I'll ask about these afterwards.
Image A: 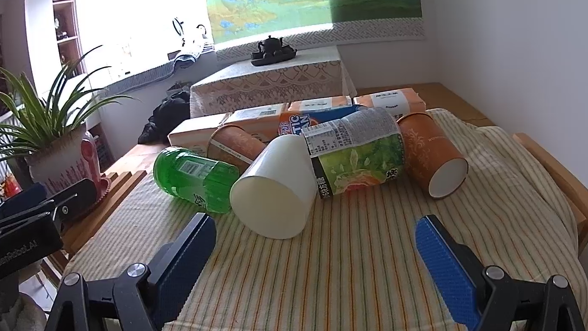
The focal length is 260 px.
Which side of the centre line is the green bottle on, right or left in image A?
left

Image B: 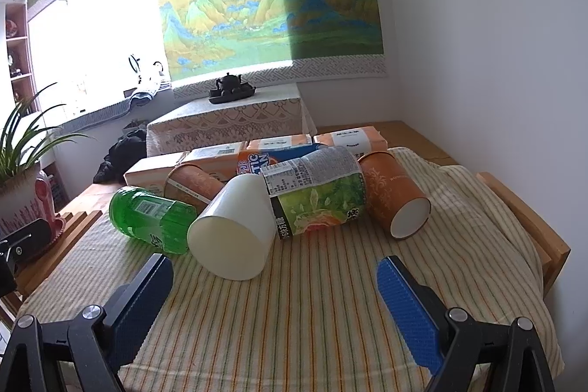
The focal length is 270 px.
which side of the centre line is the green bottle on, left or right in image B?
left

